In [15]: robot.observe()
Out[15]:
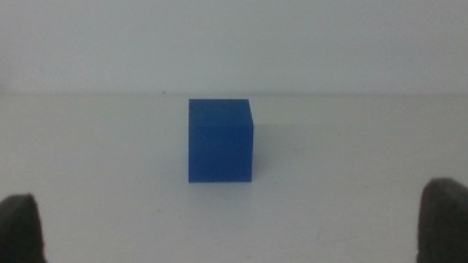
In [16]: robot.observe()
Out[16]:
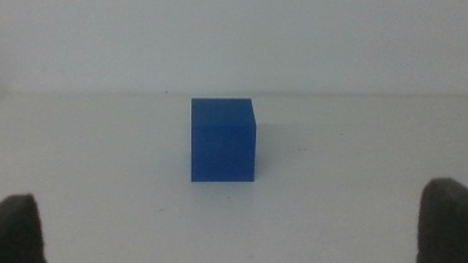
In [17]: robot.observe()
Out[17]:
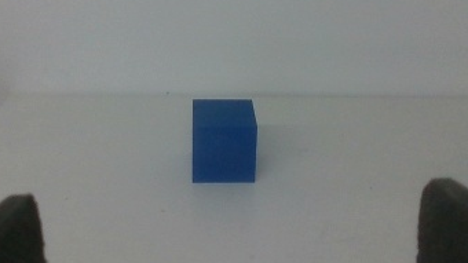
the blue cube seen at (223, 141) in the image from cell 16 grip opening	5 cm
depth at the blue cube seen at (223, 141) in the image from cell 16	48 cm
